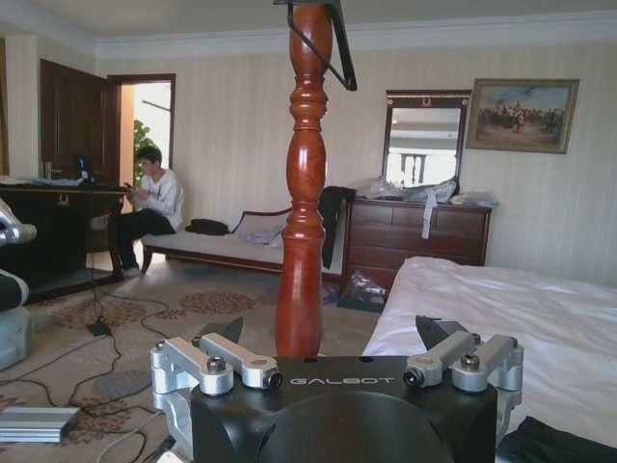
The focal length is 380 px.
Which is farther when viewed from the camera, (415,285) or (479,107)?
(479,107)

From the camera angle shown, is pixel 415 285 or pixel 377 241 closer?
pixel 415 285

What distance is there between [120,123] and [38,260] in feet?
8.28

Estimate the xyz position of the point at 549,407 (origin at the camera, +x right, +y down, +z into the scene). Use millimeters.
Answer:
(361, 257, 568)

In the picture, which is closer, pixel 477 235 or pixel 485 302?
pixel 485 302

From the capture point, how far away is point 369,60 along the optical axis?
143.99 inches

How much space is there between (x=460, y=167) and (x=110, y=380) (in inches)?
124.57

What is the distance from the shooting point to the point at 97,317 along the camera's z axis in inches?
96.36

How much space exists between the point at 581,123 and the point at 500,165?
2.299 feet

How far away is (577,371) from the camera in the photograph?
0.68 meters

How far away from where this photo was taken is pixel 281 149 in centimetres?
399.6

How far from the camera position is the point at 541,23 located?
3.22m

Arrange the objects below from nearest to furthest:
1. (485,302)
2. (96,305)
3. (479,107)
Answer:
(485,302)
(96,305)
(479,107)

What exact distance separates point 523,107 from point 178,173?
3.58 metres

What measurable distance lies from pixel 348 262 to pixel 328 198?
675 mm

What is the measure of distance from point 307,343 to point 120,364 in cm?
149.9

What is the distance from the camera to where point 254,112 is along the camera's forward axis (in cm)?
404.2

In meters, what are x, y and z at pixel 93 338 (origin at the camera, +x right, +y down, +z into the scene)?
(-1.223, 0.572, 2.132)

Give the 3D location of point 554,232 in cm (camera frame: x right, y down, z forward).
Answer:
(216.1, -3.5, 333.5)

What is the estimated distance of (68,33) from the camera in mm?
4198

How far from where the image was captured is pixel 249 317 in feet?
8.79

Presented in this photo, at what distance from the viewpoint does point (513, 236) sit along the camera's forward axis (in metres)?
3.43

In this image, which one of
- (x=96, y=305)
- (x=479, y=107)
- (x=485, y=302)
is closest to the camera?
(x=485, y=302)
